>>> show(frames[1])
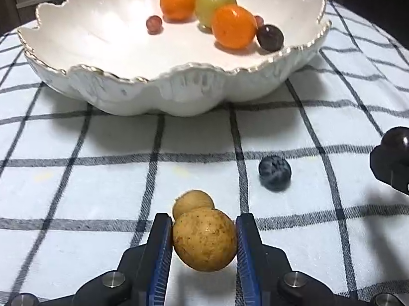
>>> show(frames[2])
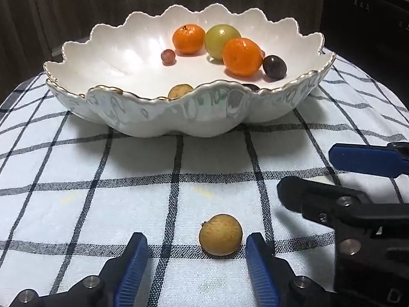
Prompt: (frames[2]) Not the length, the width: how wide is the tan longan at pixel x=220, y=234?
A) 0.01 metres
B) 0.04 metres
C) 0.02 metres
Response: C

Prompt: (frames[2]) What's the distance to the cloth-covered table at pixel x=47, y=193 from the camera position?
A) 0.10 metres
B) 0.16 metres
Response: B

